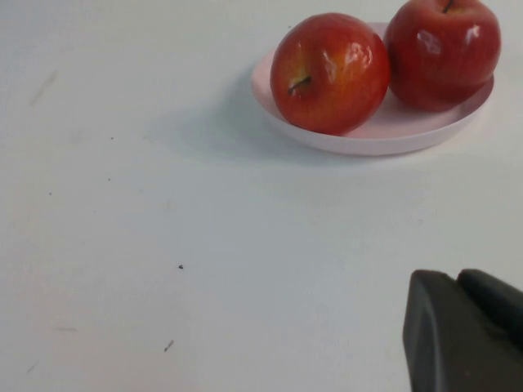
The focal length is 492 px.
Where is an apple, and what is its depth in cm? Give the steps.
Location: (331, 73)
Edges: (310, 131), (349, 15)
Size in the image = √((349 - 310)² + (131 - 15)²) = 122 px
Actual size ≈ 7.7 cm
Depth = focal length × actual size / size in the image = 492 × 7.7 / 122 = 31.1 cm
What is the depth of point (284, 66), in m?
0.321
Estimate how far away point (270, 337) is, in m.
0.248
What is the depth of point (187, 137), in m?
0.384
